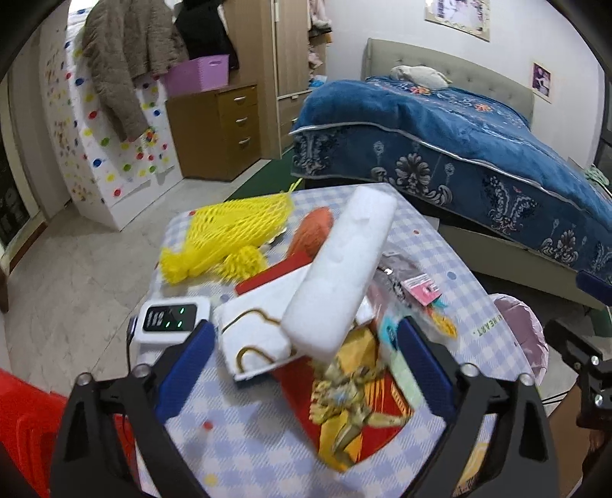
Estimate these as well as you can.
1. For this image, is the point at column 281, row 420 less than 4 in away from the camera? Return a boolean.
False
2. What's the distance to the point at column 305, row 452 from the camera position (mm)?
About 147 mm
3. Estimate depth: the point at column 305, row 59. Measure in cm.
About 140.2 cm
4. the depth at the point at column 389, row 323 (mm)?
About 156 mm
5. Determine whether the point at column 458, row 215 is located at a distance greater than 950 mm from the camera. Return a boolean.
False
